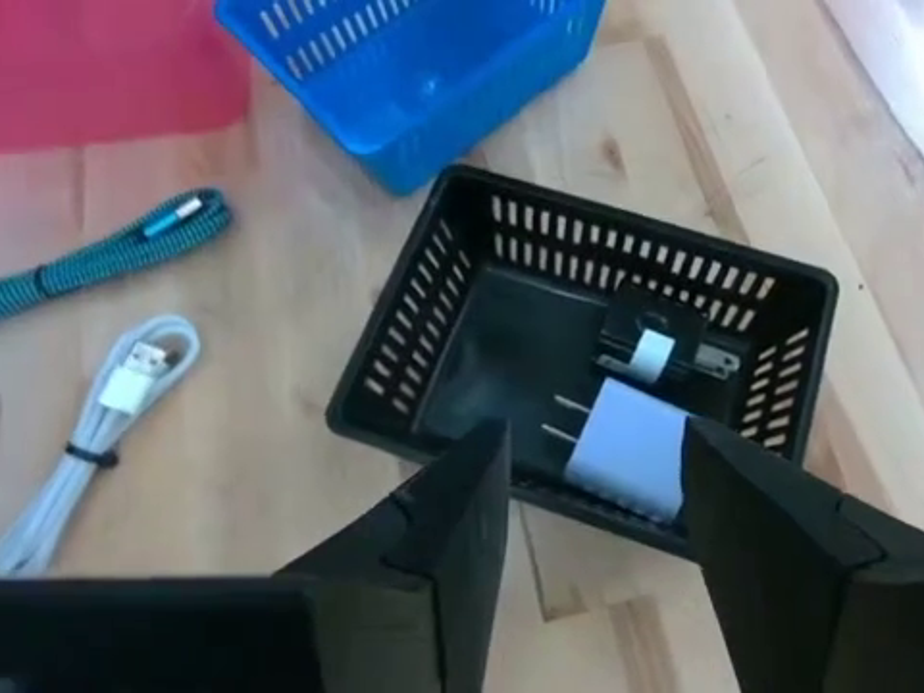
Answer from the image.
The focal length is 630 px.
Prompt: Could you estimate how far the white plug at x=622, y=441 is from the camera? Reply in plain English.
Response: Looks like 9 in.

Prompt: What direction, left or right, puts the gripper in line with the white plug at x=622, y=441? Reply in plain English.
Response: Pretty sure it's right.

